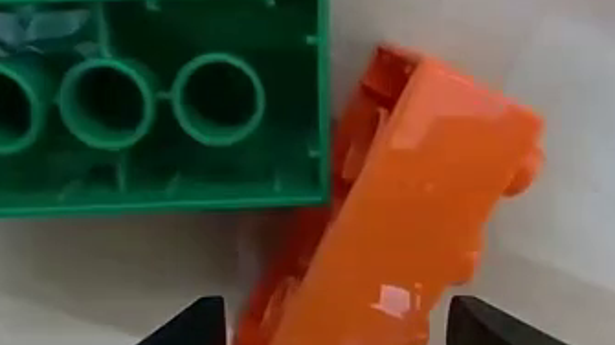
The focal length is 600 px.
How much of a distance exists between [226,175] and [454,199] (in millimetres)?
36

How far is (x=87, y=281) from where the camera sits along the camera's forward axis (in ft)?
0.404

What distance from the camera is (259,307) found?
10.3cm

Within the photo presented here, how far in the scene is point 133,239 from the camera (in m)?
0.121

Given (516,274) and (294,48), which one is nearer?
(294,48)

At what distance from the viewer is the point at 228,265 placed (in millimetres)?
124

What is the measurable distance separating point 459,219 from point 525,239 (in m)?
0.044

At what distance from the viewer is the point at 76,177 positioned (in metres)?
0.099

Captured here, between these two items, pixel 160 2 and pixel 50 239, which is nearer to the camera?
pixel 160 2

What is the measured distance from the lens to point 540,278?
0.420ft

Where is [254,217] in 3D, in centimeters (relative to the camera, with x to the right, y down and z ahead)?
(-1.1, 0.9, 12.0)

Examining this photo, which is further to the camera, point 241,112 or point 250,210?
point 250,210

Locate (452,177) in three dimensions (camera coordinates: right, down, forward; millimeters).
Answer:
(21, 1, 87)

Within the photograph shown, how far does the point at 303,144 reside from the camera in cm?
9.7

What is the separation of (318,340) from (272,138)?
0.033 metres

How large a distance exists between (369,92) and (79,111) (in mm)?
47

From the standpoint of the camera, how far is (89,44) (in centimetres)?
9.9

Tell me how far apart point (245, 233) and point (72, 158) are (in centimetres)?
3.8

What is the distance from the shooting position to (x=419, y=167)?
87 millimetres

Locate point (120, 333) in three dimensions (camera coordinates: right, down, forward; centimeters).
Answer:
(-4.1, 3.5, 12.6)
